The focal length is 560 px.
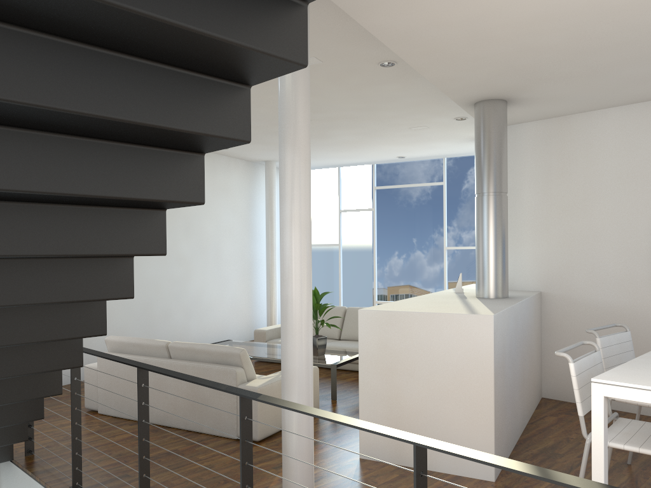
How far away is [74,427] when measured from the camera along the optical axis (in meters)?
2.80

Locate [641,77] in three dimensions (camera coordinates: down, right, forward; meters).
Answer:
(-1.09, 1.90, 3.39)

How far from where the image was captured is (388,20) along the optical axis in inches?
98.7

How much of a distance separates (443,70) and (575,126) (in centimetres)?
161

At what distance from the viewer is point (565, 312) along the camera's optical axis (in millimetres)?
4339

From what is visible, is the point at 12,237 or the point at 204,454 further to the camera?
the point at 204,454

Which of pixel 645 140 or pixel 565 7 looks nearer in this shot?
pixel 565 7

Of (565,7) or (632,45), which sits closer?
(565,7)

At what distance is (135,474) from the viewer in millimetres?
2991

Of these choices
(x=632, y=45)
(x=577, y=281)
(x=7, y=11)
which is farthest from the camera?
(x=577, y=281)

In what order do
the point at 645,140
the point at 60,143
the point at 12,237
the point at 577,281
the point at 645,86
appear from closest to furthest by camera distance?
the point at 60,143 → the point at 12,237 → the point at 645,86 → the point at 645,140 → the point at 577,281

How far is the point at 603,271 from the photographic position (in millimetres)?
4143

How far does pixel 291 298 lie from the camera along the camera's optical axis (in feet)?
8.41

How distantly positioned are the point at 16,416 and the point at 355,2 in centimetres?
252

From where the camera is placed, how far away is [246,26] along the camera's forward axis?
135 centimetres

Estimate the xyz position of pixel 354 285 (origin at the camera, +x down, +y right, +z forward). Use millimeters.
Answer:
(387, 416, 8105)

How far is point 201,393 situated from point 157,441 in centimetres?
39

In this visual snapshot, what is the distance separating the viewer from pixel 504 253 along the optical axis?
385 centimetres

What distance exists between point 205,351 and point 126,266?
64.7 inches

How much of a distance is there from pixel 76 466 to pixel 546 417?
9.87 feet

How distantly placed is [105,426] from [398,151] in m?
4.62

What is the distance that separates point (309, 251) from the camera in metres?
2.59

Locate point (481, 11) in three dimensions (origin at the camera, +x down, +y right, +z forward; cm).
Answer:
(-107, 67, 242)
